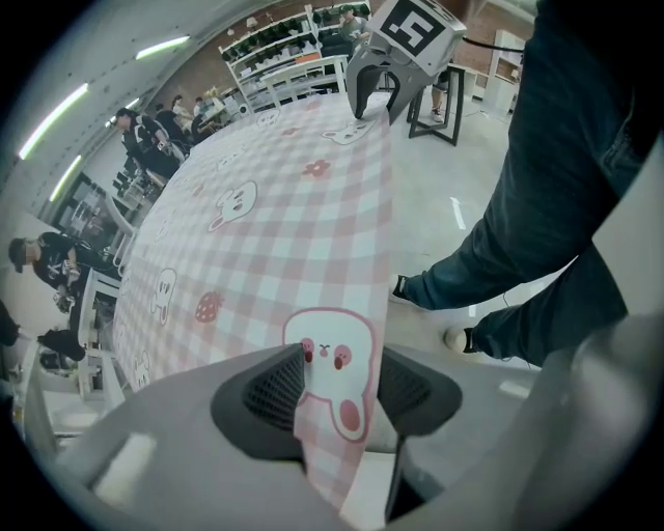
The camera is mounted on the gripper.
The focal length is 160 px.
Question: Which has the lower depth value, the spot at column 397, row 329 or the spot at column 236, row 190?
Answer: the spot at column 236, row 190

Question: The spot at column 390, row 335 is how far from the camera?
Answer: approximately 735 millimeters

Question: Find the depth of the spot at column 297, row 189.
Answer: approximately 140 millimeters

Question: How far is the spot at column 397, row 329 to the spot at column 305, row 185?
Answer: approximately 800 millimeters

Question: Between the spot at column 305, row 185 and the spot at column 416, row 332, how much farther out is the latter?
Answer: approximately 586 millimeters

Question: distance camera the spot at column 415, row 218
Answer: approximately 957 millimeters

Question: Between the spot at column 416, row 332 and the spot at column 236, row 190, how far is it?
Answer: approximately 886 millimeters

